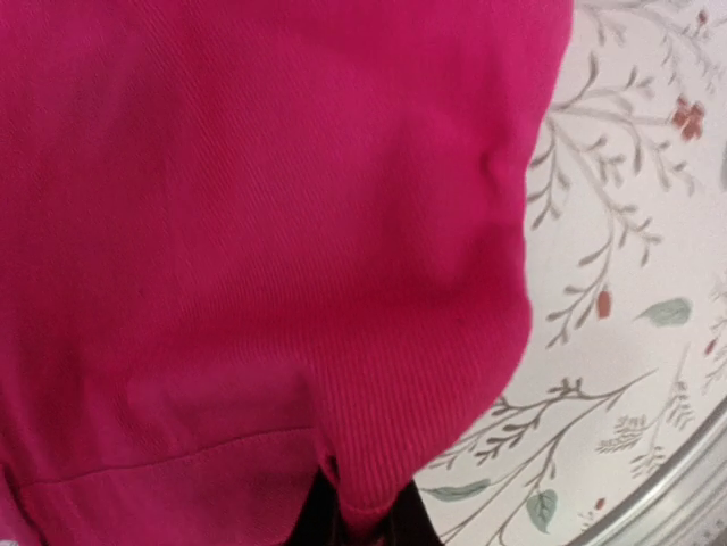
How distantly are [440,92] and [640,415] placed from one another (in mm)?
148

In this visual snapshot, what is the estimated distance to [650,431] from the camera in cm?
12.6

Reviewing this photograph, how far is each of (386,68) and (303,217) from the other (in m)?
0.050

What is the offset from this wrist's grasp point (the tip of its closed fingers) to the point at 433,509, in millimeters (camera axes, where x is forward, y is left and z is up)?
(44, -30, -48)

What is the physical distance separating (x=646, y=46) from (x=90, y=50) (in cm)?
20.0

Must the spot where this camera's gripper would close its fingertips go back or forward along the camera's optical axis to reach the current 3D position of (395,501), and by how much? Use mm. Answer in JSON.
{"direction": "back", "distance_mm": 26}

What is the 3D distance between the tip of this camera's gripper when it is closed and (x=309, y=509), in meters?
0.030

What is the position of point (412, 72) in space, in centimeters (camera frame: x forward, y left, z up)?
(10.2, -1.5, 5.6)

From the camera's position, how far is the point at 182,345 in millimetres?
115

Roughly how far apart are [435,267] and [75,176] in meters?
0.127

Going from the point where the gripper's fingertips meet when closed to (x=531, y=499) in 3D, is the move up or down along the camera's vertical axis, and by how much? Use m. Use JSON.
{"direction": "down", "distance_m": 0.048}

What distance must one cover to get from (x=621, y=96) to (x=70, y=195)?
0.639ft

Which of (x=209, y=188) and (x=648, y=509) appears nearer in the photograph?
(x=209, y=188)

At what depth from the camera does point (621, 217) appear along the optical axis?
10.9 centimetres

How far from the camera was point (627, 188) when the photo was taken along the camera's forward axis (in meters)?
0.107

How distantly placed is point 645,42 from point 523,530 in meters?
0.207

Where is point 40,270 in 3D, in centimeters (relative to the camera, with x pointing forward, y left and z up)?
(11.5, 12.4, -0.1)

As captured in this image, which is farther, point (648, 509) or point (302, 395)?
point (648, 509)

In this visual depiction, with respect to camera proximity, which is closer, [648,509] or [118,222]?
[118,222]

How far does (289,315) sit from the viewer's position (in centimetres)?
11.2

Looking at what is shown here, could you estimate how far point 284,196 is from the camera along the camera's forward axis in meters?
0.109

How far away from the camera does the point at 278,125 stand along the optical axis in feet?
0.346

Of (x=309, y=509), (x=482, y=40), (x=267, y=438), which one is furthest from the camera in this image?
(x=267, y=438)

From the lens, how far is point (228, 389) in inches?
4.44

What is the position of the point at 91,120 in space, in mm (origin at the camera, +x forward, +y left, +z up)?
(107, 95, 52)

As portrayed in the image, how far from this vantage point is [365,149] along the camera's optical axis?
4.19 inches

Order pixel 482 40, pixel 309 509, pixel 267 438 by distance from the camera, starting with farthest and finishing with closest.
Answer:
1. pixel 267 438
2. pixel 482 40
3. pixel 309 509
